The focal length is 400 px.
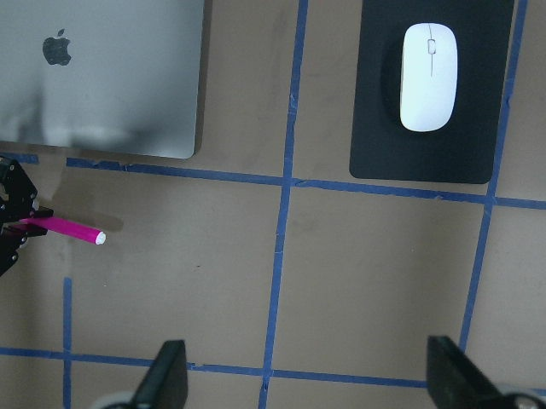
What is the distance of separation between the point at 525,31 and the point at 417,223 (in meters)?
0.243

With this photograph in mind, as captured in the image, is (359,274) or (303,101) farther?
(359,274)

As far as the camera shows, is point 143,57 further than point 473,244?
No

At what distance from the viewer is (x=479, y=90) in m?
0.443

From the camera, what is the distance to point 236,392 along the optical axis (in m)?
0.499

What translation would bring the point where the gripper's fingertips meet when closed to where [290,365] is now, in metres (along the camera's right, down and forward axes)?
(0.008, 0.142, 0.334)

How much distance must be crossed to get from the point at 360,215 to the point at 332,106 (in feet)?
0.425

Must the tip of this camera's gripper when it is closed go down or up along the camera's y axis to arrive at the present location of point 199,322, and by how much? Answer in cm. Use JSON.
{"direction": "down", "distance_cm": 8.6}

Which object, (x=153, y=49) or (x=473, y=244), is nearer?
(x=153, y=49)

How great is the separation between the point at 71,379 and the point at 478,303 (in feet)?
1.678

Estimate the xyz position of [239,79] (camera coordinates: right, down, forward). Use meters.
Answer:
(-0.039, -0.138, 0.438)

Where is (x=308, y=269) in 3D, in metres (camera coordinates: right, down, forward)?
(0.040, 0.078, 0.474)

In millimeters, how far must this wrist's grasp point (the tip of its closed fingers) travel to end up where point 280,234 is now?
308

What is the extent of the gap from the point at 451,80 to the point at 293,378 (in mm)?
394

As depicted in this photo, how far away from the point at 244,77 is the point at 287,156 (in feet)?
0.327

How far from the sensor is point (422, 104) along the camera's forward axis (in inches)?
16.67

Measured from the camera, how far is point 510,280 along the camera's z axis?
0.480 metres

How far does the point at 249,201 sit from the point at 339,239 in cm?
11.5

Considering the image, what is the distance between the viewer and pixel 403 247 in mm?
472

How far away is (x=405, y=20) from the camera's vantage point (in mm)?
431

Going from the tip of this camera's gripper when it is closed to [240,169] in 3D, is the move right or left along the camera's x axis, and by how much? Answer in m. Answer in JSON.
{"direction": "left", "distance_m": 0.051}

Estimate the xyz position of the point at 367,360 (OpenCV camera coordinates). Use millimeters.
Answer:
(115, 194, 494)

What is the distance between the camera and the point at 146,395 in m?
0.111

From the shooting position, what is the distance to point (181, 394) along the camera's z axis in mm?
138

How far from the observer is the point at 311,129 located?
0.448m
